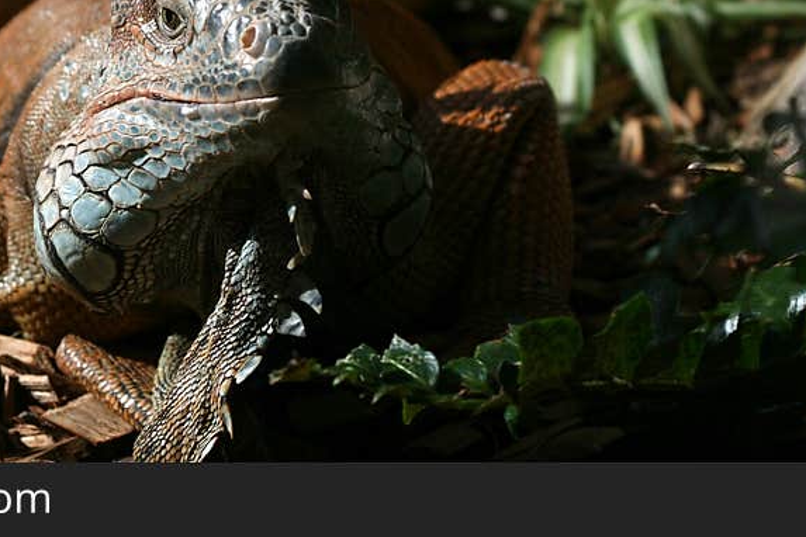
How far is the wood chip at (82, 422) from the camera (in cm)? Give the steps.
Opposite edges: (41, 414), (133, 429)
True size: about 21.1 cm
Size in pixels = sqrt((133 - 41)^2 + (429 - 414)^2) = 93 px
Focal length: about 1490 px
Depth = focal length * true size / size in pixels = 1490 * 21.1 / 93 = 338.1 cm
